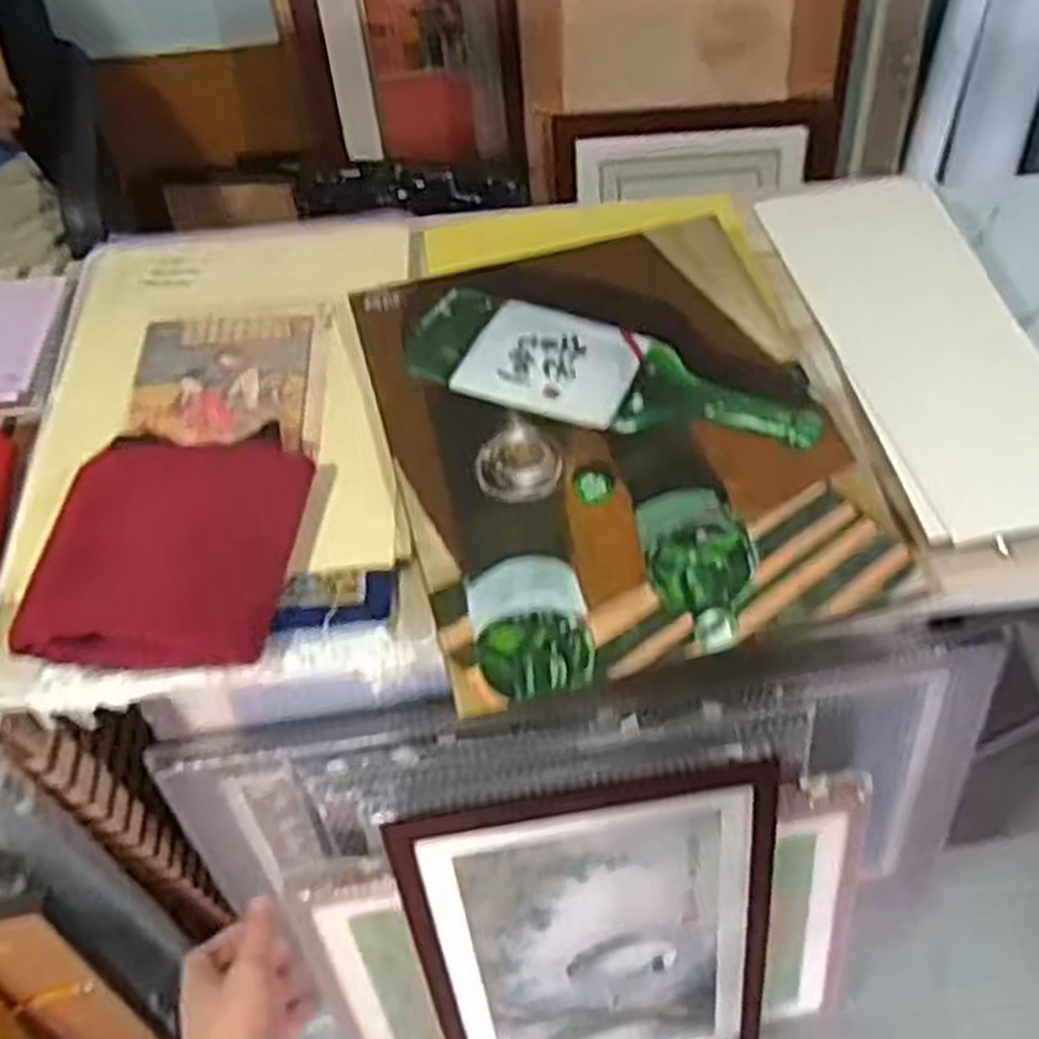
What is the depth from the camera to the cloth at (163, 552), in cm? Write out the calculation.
Edges: (10, 649), (315, 466)
True span parallel to the image plane ≈ 29.7 cm
Apparent span = √((315 − 10)² + (649 − 466)²) = 356 px
Focal length ≈ 990 px
Distance = focal length × true span / apparent span = 990 × 29.7 / 356 = 82.6 cm
